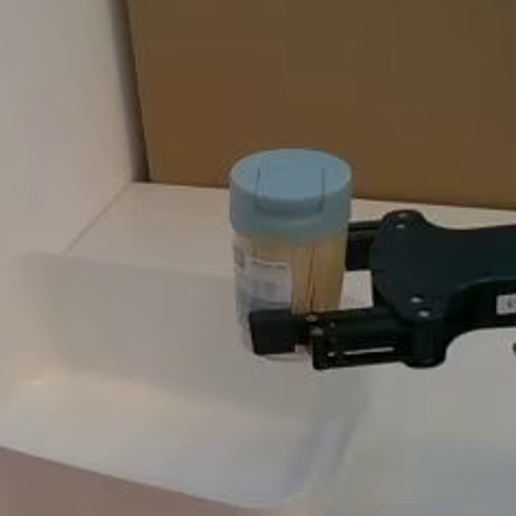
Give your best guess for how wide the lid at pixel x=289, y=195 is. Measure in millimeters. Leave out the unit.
49
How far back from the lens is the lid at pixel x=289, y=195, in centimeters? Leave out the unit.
34.7
